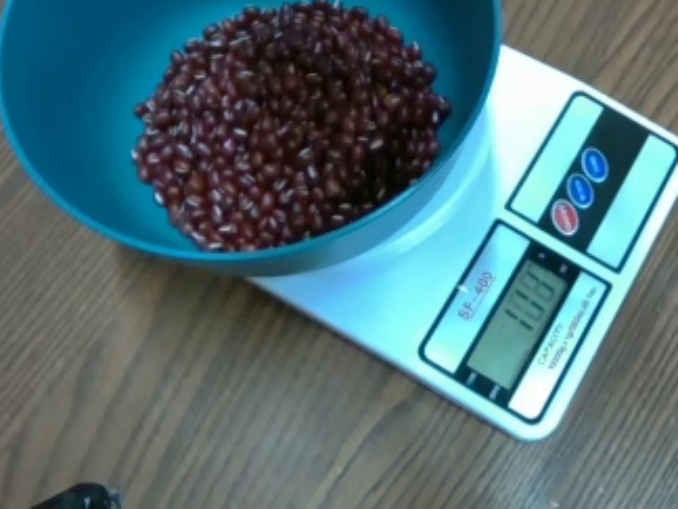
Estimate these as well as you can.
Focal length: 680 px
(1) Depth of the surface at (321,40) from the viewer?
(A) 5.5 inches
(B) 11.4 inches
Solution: (B)
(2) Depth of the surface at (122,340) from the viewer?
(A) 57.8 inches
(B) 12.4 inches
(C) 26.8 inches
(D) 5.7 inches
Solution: (B)
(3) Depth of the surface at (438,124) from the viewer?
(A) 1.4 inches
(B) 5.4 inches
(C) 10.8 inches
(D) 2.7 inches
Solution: (C)
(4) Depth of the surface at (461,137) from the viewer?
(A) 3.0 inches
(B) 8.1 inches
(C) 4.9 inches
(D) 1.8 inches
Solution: (B)
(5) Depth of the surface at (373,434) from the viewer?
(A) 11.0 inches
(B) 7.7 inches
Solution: (A)
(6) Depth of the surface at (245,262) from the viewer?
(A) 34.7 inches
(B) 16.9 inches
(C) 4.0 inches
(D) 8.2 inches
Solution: (D)
